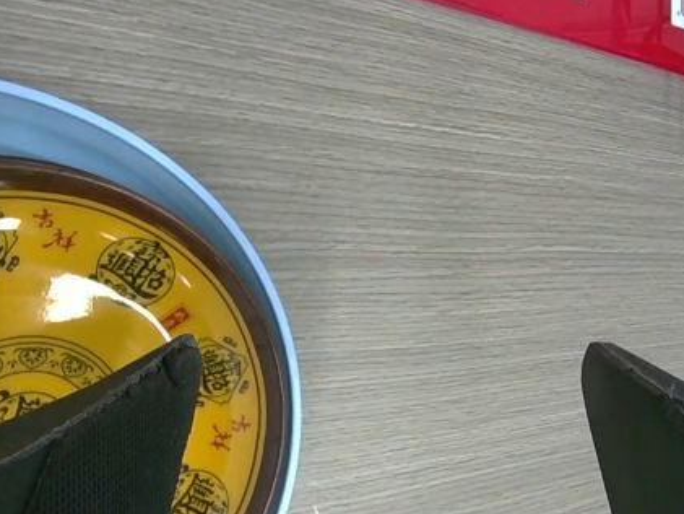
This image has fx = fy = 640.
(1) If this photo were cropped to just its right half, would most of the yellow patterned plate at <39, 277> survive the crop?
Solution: no
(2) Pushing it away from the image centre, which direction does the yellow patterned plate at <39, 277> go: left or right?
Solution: left
